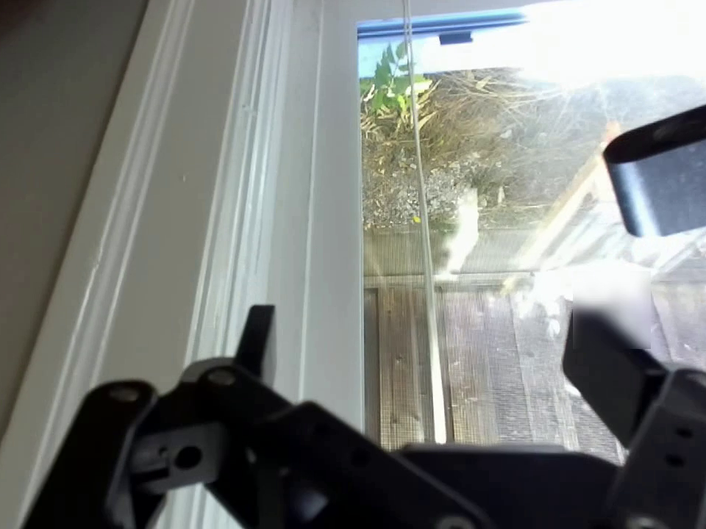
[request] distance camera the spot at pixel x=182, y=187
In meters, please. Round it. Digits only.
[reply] 0.33
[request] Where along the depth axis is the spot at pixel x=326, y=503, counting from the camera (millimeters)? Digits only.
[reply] 81
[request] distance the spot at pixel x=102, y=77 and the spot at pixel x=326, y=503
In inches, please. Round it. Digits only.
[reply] 16
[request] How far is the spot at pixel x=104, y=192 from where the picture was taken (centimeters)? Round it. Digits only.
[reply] 32
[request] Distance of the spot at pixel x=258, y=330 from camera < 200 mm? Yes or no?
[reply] yes
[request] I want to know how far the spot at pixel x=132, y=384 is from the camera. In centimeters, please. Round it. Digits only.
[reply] 11
